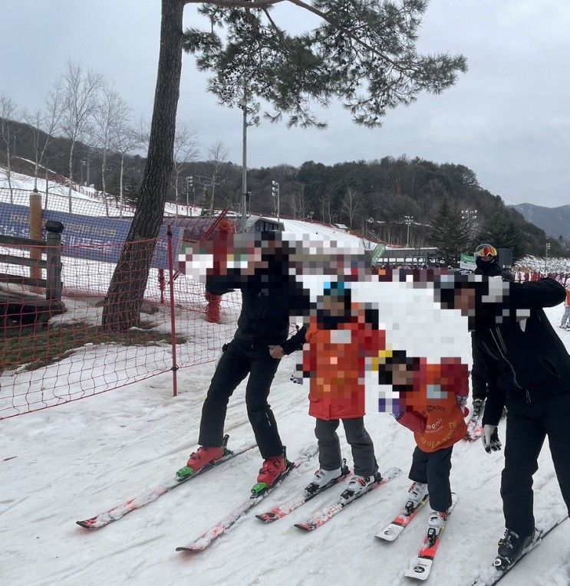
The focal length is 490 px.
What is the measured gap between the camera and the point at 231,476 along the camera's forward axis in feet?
11.9

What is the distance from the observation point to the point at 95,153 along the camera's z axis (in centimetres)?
4969

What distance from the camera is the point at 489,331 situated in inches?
94.7

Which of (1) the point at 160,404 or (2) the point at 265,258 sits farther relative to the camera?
(1) the point at 160,404

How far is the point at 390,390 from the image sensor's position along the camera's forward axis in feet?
8.98

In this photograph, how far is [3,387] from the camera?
5246mm

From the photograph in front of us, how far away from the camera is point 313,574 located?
8.23 ft

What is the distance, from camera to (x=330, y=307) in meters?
2.97

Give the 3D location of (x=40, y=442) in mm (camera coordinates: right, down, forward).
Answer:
(-2077, 1269, 4160)

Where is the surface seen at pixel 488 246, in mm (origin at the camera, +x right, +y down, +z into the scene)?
(2028, -467, 4891)

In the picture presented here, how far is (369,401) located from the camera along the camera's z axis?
301 centimetres

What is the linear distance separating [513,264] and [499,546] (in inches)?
1827

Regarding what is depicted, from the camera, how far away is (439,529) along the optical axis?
2.76m

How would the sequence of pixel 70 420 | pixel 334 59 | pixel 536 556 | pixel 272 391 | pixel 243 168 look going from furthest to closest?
pixel 243 168
pixel 334 59
pixel 272 391
pixel 70 420
pixel 536 556

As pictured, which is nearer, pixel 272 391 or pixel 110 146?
pixel 272 391

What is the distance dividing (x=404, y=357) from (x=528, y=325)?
0.61m

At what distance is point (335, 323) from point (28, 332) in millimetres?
5914

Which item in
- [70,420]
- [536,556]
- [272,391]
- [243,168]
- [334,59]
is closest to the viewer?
[536,556]

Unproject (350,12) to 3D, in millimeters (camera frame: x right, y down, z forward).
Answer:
(1109, -4721, 8242)

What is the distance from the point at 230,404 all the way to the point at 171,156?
442 centimetres

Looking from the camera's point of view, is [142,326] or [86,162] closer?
[142,326]

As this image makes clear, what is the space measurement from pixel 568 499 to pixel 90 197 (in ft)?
181

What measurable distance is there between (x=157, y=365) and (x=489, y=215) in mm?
82376
